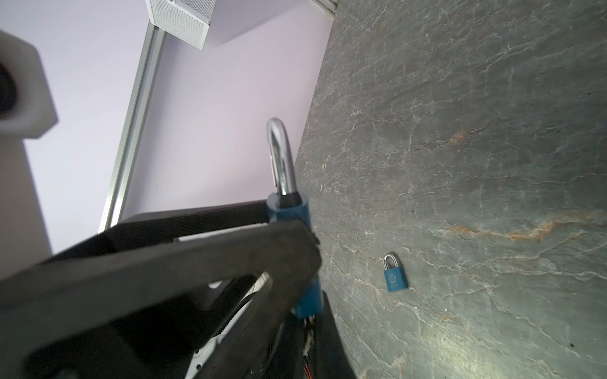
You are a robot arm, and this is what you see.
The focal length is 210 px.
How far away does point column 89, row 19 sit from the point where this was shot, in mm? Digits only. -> 425
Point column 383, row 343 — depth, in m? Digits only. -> 0.275
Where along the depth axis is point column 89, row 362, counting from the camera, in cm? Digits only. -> 5.3
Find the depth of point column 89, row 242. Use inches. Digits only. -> 3.1
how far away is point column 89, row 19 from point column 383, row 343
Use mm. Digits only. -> 746
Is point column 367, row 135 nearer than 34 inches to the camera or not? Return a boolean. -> True
